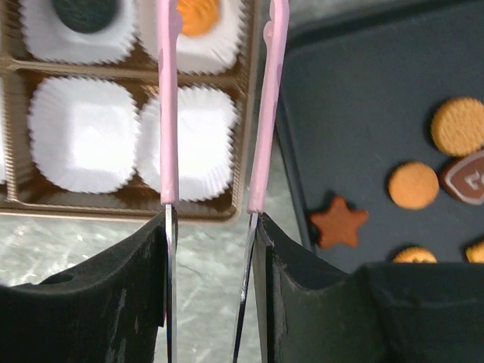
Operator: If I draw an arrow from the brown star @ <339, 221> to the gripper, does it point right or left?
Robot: Left.
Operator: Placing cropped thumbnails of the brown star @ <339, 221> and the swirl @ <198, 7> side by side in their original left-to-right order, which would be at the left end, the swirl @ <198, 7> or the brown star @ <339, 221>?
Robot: The swirl.
